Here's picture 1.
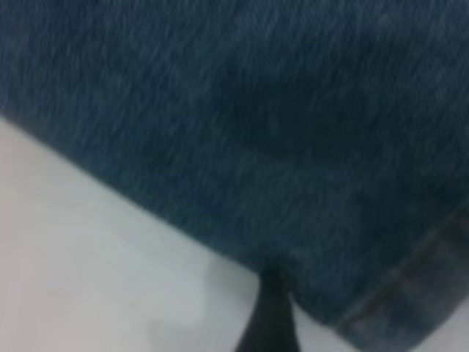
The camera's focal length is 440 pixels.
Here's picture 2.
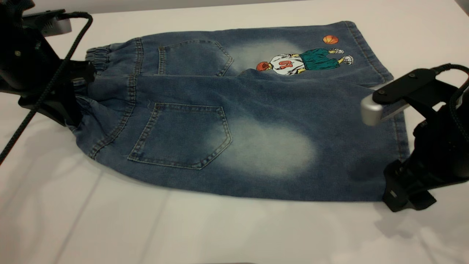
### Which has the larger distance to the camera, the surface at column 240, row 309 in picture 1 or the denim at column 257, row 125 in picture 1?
surface at column 240, row 309 in picture 1

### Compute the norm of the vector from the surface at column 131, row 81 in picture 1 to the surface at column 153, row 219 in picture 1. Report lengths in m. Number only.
0.040

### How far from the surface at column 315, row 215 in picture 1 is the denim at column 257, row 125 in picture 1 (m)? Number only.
0.027

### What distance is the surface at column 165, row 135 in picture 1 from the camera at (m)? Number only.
0.108

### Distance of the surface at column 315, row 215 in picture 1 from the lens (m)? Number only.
0.113

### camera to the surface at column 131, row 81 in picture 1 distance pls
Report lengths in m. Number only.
0.106

